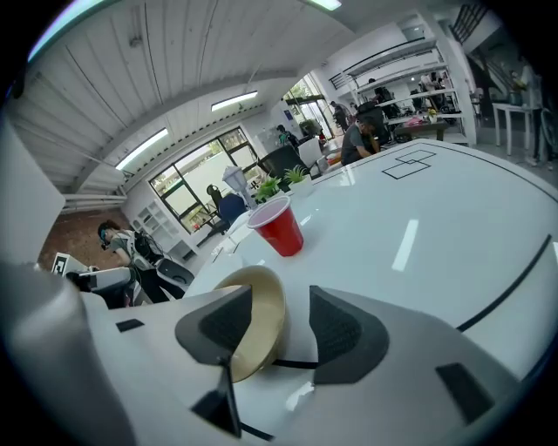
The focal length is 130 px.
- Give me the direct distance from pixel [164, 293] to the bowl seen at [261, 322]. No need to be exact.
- About 176 cm apart.
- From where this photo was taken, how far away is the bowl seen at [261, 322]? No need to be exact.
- Roughly 13 cm from the viewpoint.
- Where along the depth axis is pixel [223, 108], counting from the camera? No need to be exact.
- The depth is 282 cm.
